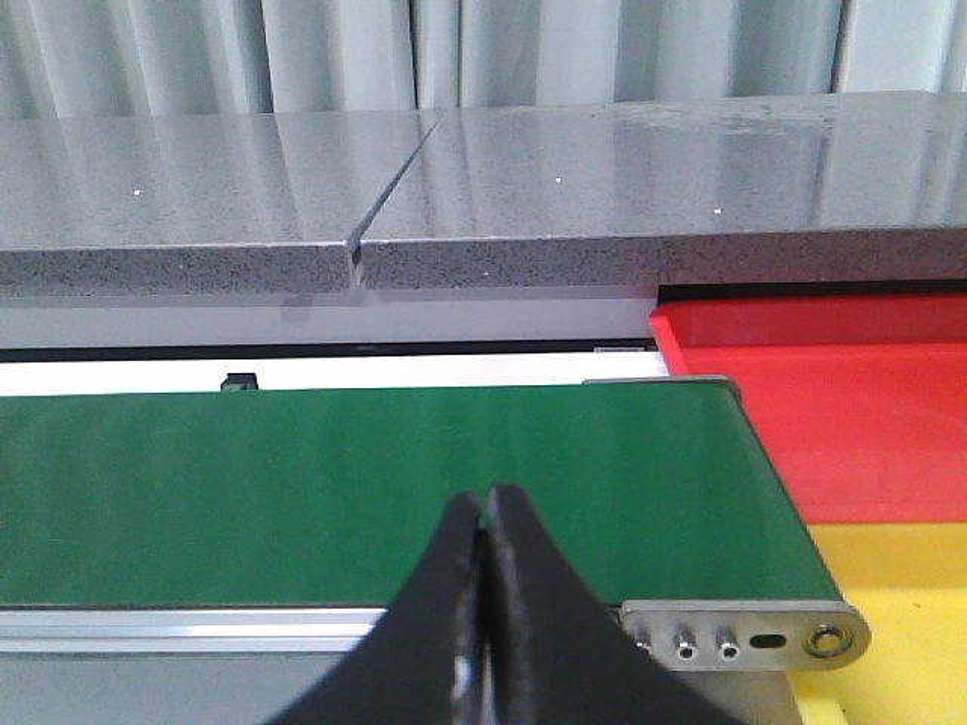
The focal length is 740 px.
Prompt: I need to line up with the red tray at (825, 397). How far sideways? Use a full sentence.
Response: In the left-right direction, the red tray at (825, 397) is displaced from the claw by 22.1 cm to the right.

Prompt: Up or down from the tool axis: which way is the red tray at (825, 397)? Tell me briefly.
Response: The gripper should go down.

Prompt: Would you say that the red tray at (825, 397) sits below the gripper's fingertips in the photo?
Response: No.

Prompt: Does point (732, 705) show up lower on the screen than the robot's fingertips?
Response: Yes.

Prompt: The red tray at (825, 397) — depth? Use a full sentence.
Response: Relative to the camera, the red tray at (825, 397) sits at a depth of 49.0 cm.

